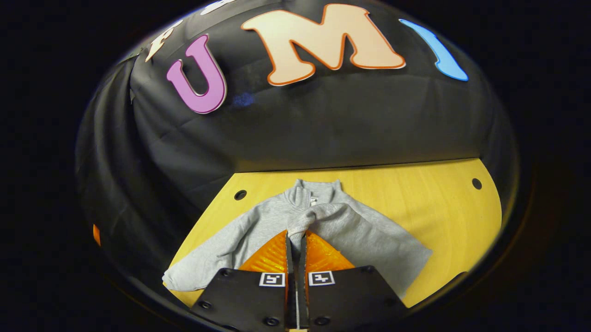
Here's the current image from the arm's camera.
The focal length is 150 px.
- From this vantage point, how far off is the spot at [402, 227] (centimeters)? Round it. Answer in a sentence.
- The camera is separated from the spot at [402, 227] by 25cm.
- What's the z-distance of the spot at [181, 161] from the camera (centimeters)? Round it. Answer in a sentence.
- The spot at [181, 161] has a depth from the camera of 54cm.
- What's the depth of the spot at [355, 169] in this frame (centimeters)? Round it. Answer in a sentence.
- The spot at [355, 169] has a depth from the camera of 46cm.
- From this vantage point, how far off is the spot at [233, 108] (centimeters)? Round it. Answer in a sentence.
- From the lens, the spot at [233, 108] is about 39cm away.
- What's the z-distance of the spot at [244, 192] from the camera (centimeters)? Round it. Answer in a sentence.
- From the viewpoint of this photo, the spot at [244, 192] is 55cm away.
- How far back from the lens is the spot at [203, 240] (centimeters)? Round it. Answer in a sentence.
- Relative to the camera, the spot at [203, 240] sits at a depth of 38cm.
